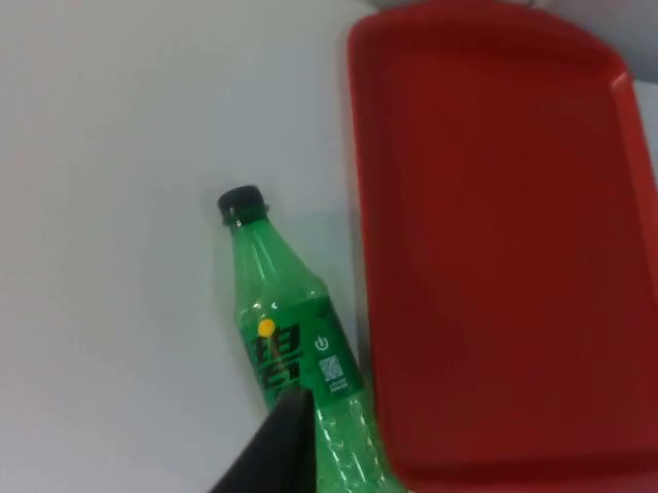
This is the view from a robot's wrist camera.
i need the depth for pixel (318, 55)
I'd say 48.3 centimeters.
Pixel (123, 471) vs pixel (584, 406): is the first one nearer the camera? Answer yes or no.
yes
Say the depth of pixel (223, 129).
I'd estimate 44.5 centimeters.
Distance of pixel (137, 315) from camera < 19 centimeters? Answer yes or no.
no
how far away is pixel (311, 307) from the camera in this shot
It's roughly 36.5 centimeters from the lens.
